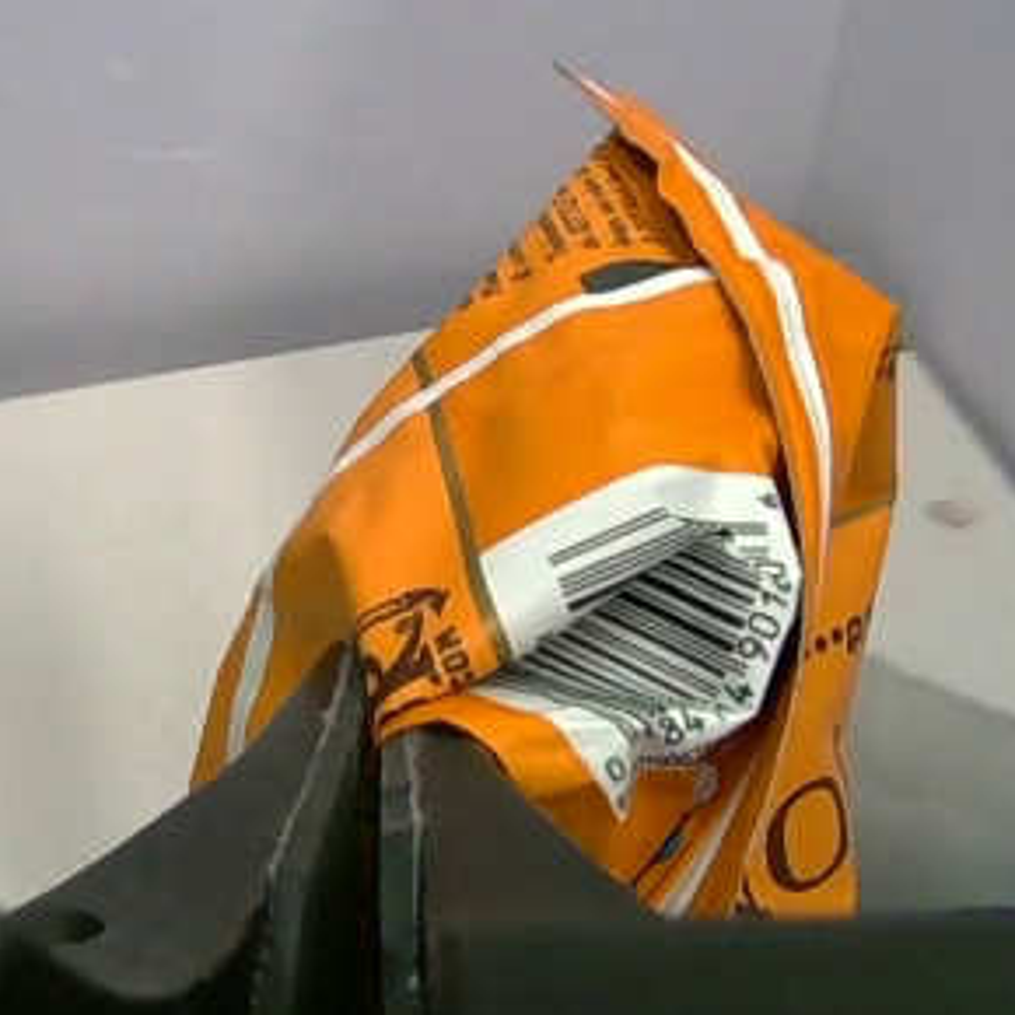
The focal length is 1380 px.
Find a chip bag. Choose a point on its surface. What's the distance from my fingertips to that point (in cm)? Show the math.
Where the fingertips would meet: at (384, 674), depth: about 14.9 cm
Chip bag: at (593, 537), depth: about 13.0 cm
Ahead = object depth - fingertip depth = 13.0 - 14.9 = -1.9 cm
Right of the fingertips: about 2.1 cm
Down from the fingertips: about -1.5 cm
Straight-line distance = sqrt(ahead^2 + right^2 + down^2) = sqrt((-1.9)^2 + 2.1^2 + (-1.5)^2) = 3.2 cm
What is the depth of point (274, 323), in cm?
102.3
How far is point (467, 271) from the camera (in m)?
1.036
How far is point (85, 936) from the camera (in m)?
0.072
